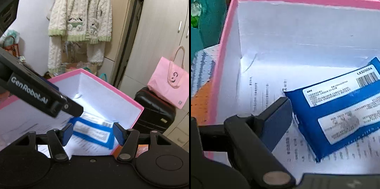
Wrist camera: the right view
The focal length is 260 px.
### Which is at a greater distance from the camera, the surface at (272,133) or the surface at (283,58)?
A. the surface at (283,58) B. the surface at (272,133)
A.

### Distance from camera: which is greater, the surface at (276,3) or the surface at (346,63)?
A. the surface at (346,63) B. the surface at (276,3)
A.

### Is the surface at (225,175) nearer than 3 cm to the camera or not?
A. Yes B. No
B.

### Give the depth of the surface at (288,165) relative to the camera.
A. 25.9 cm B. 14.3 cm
A.

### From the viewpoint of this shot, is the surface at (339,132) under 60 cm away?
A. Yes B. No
A.

